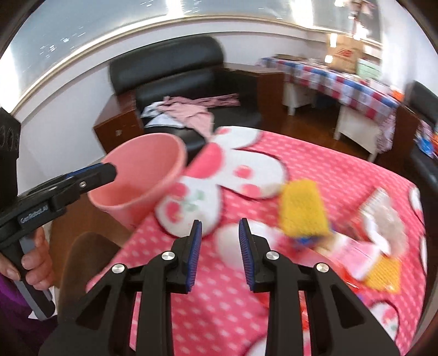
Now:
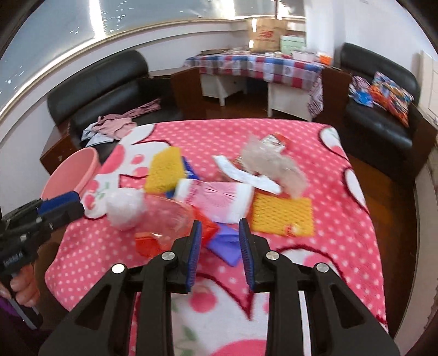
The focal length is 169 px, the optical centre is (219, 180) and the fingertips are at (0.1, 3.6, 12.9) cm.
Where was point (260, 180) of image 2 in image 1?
[383, 241]
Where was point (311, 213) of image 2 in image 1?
[399, 273]
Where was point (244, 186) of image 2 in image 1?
[376, 249]
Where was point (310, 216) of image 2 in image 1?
[398, 276]
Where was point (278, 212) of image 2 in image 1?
[382, 270]
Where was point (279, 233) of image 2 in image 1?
[377, 288]
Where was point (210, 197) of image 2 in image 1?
[356, 256]
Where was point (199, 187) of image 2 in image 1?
[350, 245]
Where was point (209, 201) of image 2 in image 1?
[353, 260]
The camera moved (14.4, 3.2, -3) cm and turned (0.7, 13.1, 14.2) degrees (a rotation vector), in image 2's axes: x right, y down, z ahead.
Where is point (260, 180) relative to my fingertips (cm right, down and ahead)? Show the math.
Match in image 1: (383, 241)
Lens distortion: too large to triangulate
Depth ≈ 20.6 cm
Right of the camera = (x - centre x) × depth / focal length = (260 - 219) × 20.6 / 169 = 5.0 cm
Down from the camera = (y - centre y) × depth / focal length = (180 - 180) × 20.6 / 169 = 0.0 cm
Offset = (right, down, depth) - fingertips = (5.0, 0.0, 20.6) - (0.1, 3.6, 12.9) = (4.9, -3.6, 7.7) cm
Is that point where the fingertips would close? no
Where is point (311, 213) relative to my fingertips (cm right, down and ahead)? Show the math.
Match in image 1: (399, 273)
Lens distortion: too large to triangulate
Depth ≈ 19.2 cm
Right of the camera ≈ 11.8 cm
Down from the camera ≈ 4.2 cm
Offset = (right, down, depth) - fingertips = (11.8, 4.2, 19.2) - (0.1, 3.6, 12.9) = (11.7, 0.6, 6.3) cm
Is that point where the fingertips would close? no
